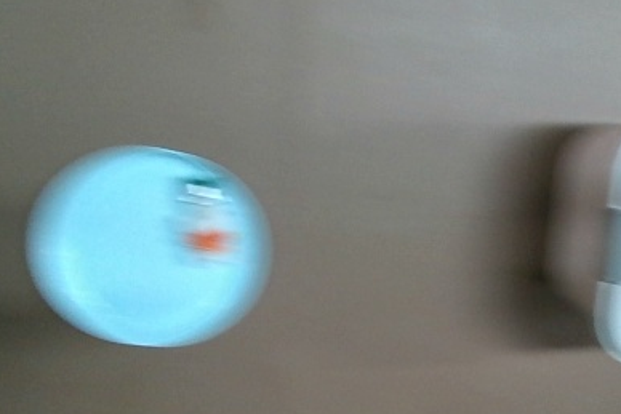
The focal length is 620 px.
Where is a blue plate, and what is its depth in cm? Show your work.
Location: (146, 238)
Endpoints: (28, 246), (269, 246)
Size in the image = 269 - 28 = 241 px
Physical size ≈ 21.4 cm
Depth = focal length · physical size / size in the image = 620 · 21.4 / 241 = 55.1 cm
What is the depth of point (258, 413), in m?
0.639
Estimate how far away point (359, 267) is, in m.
0.634
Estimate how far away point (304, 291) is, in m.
0.625
